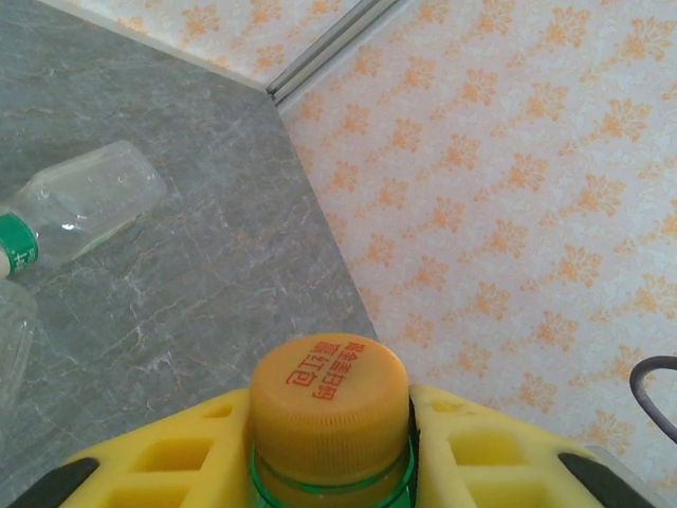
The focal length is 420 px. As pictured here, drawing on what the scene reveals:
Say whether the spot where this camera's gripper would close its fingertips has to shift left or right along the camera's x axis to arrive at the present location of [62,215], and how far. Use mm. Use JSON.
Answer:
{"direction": "left", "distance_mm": 176}

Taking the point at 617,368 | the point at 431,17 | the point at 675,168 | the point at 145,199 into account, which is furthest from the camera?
the point at 431,17

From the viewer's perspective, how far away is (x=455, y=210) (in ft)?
2.022

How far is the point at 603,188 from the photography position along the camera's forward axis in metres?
0.519

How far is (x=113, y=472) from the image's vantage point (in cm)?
6.0

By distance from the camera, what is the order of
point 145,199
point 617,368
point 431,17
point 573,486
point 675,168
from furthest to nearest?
point 431,17 > point 617,368 > point 675,168 > point 145,199 > point 573,486

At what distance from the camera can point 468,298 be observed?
0.616 m

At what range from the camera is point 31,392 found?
0.258 m

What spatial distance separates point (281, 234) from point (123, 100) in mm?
232

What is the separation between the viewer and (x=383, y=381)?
7.4 centimetres

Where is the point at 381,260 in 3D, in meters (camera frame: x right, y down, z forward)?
(0.079, 0.010, 0.683)

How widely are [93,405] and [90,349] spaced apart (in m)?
0.039

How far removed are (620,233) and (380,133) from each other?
0.363 metres

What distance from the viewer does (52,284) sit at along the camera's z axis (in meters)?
0.295

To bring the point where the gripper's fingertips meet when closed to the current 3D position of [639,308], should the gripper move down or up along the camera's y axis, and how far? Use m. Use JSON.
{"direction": "down", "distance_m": 0.032}

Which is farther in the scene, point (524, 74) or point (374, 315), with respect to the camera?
point (374, 315)

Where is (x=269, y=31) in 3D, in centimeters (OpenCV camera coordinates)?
(-9.6, -33.6, 62.1)

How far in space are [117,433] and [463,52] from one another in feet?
2.019

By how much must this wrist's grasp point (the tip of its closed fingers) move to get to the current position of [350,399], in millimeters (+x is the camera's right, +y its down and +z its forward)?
(2, -11, -25)

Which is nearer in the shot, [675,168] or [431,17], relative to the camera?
[675,168]

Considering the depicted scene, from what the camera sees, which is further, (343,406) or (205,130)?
(205,130)

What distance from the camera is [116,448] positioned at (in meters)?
0.067

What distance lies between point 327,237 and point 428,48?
0.321 meters

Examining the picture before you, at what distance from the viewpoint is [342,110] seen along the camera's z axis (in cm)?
69.9

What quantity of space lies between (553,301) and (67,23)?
2.139 feet

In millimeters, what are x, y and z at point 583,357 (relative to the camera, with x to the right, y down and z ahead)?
(330, 135, 545)

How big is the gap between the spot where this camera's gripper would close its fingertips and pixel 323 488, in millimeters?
26
